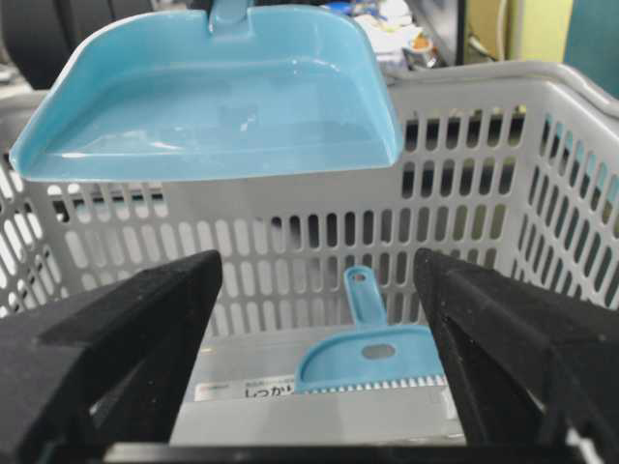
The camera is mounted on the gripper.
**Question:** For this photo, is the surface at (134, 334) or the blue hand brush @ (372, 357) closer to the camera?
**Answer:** the surface at (134, 334)

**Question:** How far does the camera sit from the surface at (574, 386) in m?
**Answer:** ~0.084 m

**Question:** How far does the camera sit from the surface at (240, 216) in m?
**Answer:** ~0.488 m

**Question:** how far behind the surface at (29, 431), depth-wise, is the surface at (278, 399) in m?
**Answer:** ~0.137 m

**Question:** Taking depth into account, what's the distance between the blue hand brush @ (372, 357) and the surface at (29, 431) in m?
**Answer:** ~0.362 m

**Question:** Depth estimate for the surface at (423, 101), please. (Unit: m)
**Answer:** ~0.453 m

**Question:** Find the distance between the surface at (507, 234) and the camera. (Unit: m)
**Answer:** ~0.505 m

